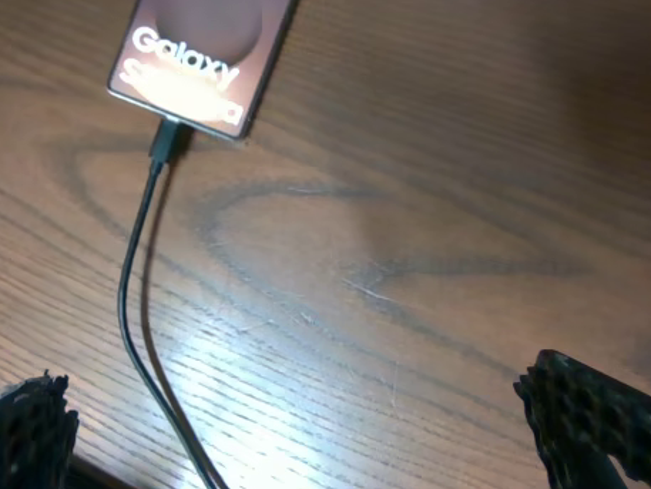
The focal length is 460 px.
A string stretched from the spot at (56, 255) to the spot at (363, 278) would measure 18.1 cm.
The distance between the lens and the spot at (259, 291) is 24.9 cm.
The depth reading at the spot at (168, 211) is 25.5 cm.
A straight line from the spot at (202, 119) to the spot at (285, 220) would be 7.3 cm long.
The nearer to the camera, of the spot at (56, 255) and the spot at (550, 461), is the spot at (550, 461).
